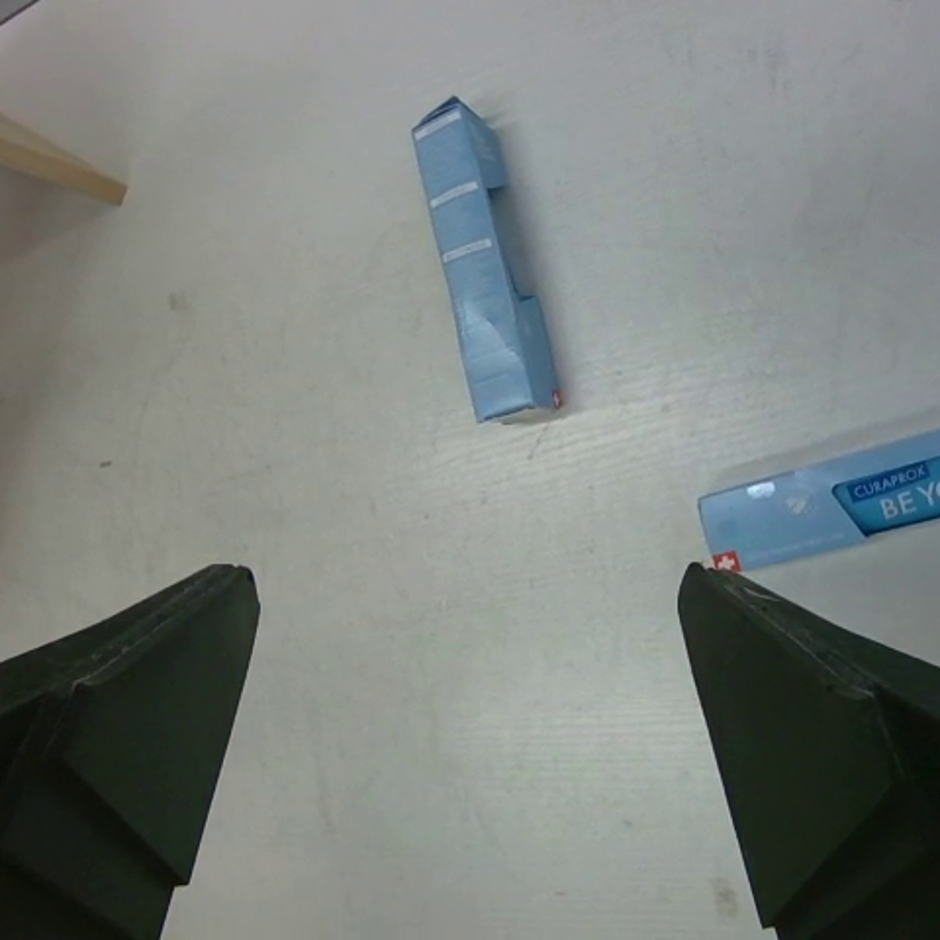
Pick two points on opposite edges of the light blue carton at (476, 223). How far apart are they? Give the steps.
Actual size: about 16.5 cm
Opposite edges: (449, 101), (520, 418)
Size in the image = sqrt((520 - 449)^2 + (418 - 101)^2) = 325 px
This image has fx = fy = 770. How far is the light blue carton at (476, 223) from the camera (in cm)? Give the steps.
Depth = focal length * actual size / size in the image = 770 * 16.5 / 325 = 39.1 cm
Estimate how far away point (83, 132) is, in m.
0.553
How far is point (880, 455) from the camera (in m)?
0.313
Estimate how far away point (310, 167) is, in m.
0.470
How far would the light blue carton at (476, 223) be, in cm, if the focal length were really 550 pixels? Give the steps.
Depth = focal length * actual size / size in the image = 550 * 16.5 / 325 = 27.9 cm
